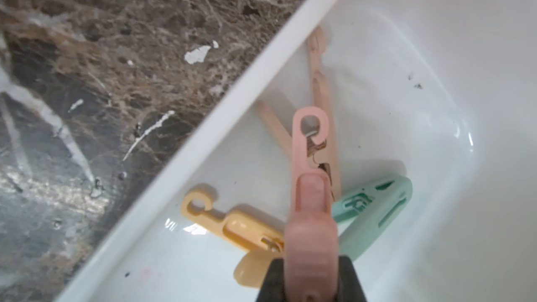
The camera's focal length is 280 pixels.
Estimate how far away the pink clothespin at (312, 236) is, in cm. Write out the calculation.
Real size ≈ 1.3 cm
Opposite edges: (284, 236), (337, 236)
Size in pixels = 337 - 284 = 53 px
Distance = focal length · real size / size in pixels = 280 · 1.3 / 53 = 6.9 cm
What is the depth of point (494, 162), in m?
0.164
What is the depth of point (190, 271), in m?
0.131
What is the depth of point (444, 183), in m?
0.176
